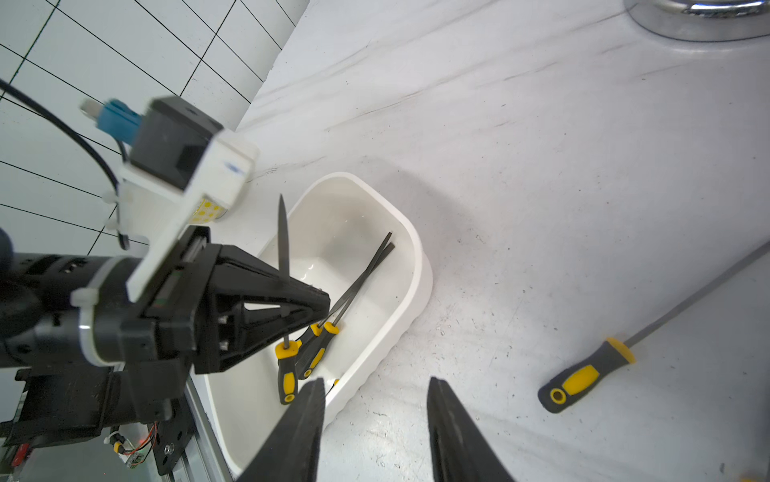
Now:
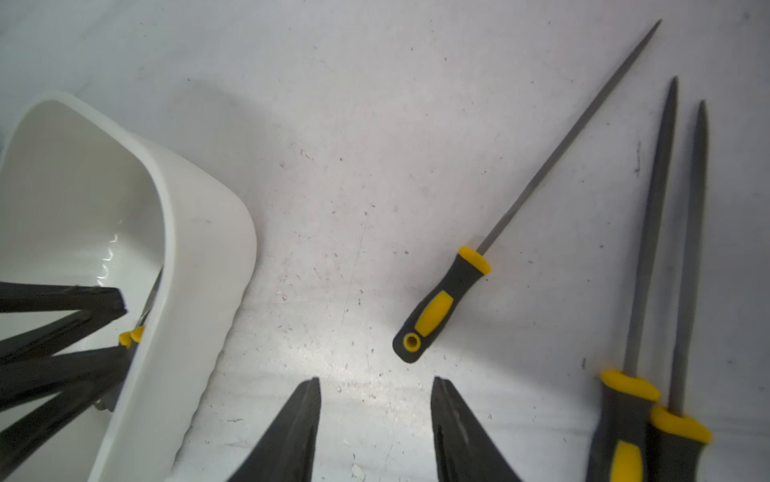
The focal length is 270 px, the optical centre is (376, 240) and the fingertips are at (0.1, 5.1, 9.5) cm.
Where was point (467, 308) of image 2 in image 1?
[608, 387]
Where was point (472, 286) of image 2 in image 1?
[616, 369]
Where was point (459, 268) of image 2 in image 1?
[607, 352]
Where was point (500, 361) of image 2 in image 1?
[635, 440]
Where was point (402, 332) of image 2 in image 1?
[549, 386]
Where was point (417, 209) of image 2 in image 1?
[569, 299]
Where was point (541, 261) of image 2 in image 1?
[682, 368]
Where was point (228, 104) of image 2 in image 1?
[425, 192]
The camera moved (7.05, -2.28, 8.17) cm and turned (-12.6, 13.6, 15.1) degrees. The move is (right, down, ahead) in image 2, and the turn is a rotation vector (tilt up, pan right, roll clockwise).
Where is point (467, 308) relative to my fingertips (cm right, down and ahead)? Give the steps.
Match in image 1: (608, 387)
Lens distortion: small
With the camera's turn undone = (608, 387) rotated by (12.6, -13.6, -15.1) degrees = (521, 259)
Disparity in x = 521 - 467 = 54 px
Pixels from centre = 521 - 376 = 145 px
Depth = (focal length * move right - pixels from centre * move ahead) / disparity = (270 * 7.05 - 145 * 8.17) / 54 = (1903.5 - 1184.65) / 54 = 718.85 / 54 = 13.3 cm
Right of the camera ~ 4.5 cm
Down from the camera ~ 3.1 cm
From the fingertips = (right, down, depth) - fingertips = (4.5, 3.1, 13.3) - (0.1, 5.1, 9.5) = (4.4, -2.0, 3.8) cm
Between the fingers? no
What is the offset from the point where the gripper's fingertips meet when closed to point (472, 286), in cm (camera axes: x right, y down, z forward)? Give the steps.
Match in image 1: (616, 369)
Lens distortion: small
With the camera's turn undone = (616, 369) rotated by (12.6, -13.6, -15.1) degrees = (525, 244)
Disparity in x = 525 - 472 = 53 px
Pixels from centre = 525 - 376 = 149 px
Depth = (focal length * move right - pixels from centre * move ahead) / disparity = (270 * 7.05 - 149 * 8.17) / 53 = (1903.5 - 1217.33) / 53 = 686.17 / 53 = 12.9 cm
Right of the camera ~ 4.6 cm
Down from the camera ~ 2.0 cm
From the fingertips = (right, down, depth) - fingertips = (4.6, 2.0, 12.9) - (0.1, 5.1, 9.5) = (4.5, -3.1, 3.4) cm
Between the fingers? no
